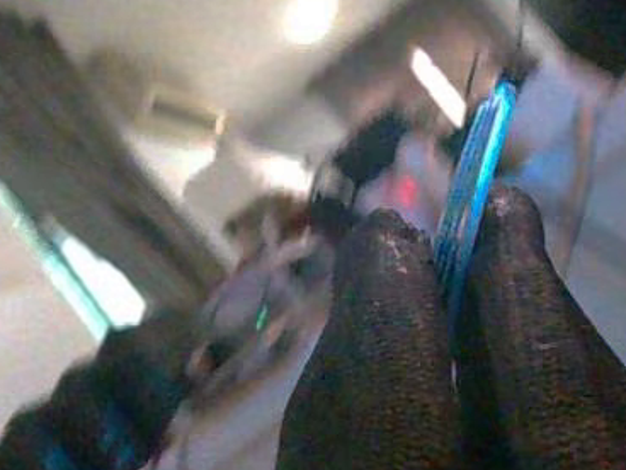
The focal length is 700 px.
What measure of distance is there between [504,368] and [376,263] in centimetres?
2.0

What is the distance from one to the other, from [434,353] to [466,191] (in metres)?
0.03

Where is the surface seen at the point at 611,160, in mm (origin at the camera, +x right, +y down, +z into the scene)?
(217, -53, 480)

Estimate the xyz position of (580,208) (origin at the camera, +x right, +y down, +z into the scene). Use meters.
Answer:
(0.195, -0.018, 0.485)

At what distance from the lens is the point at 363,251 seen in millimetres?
82

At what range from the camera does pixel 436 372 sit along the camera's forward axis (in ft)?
0.21

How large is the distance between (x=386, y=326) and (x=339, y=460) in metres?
0.01

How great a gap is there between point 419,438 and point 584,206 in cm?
46.6

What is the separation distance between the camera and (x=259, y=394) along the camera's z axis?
0.53 meters

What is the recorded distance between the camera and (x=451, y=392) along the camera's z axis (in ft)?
0.21

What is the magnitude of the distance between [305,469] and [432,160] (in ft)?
1.53

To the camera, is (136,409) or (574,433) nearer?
(574,433)

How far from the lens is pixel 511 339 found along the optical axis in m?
0.07

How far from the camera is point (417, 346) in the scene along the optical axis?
0.221ft

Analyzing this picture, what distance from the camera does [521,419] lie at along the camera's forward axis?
0.199ft

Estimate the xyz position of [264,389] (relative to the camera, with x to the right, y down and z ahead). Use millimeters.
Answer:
(-35, 115, 532)

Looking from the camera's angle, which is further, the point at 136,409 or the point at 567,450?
the point at 136,409

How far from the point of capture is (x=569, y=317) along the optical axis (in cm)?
6.7

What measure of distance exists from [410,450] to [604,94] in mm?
464

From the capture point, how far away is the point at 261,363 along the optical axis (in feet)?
1.63
